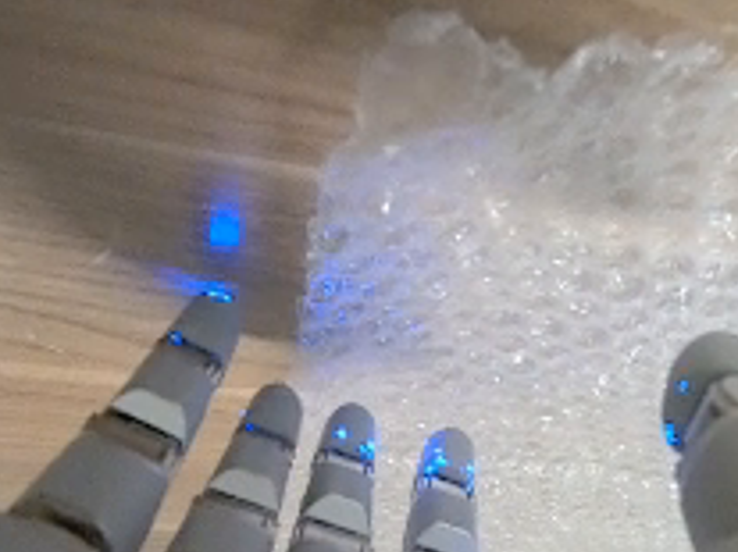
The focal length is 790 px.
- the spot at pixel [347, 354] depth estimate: 21.7cm
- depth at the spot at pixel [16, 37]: 14.1cm
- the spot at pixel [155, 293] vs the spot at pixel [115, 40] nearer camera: the spot at pixel [115, 40]
